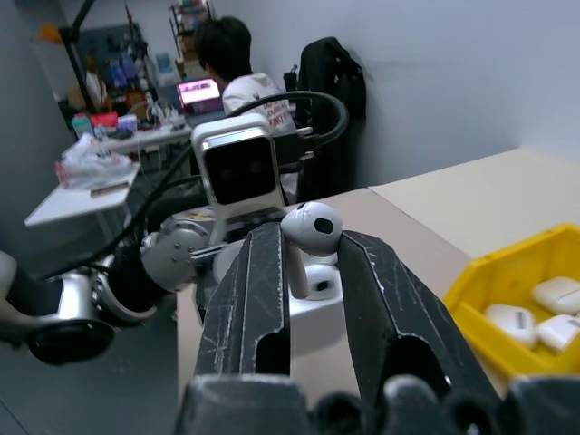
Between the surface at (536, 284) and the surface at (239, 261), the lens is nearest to the surface at (239, 261).
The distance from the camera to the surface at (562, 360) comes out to 0.26 m.
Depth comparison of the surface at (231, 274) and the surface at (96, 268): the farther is the surface at (96, 268).
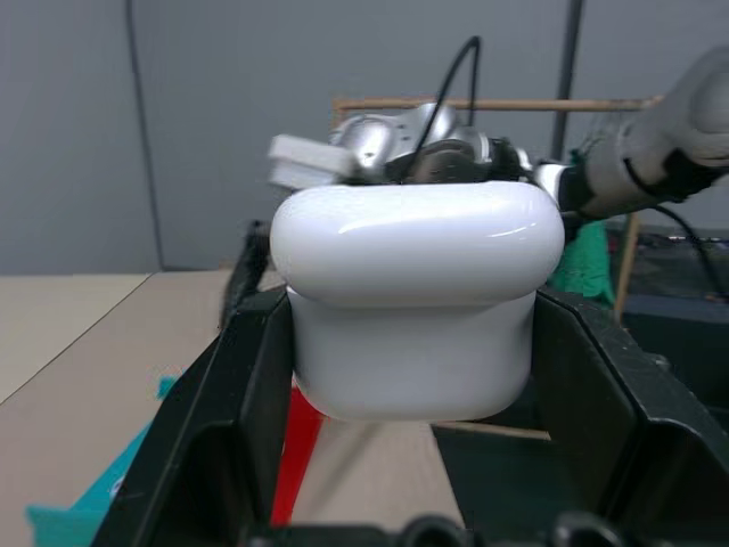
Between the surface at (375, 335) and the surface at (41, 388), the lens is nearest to the surface at (375, 335).
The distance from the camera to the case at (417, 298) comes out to 0.08 m.
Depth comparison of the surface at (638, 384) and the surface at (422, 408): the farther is the surface at (422, 408).
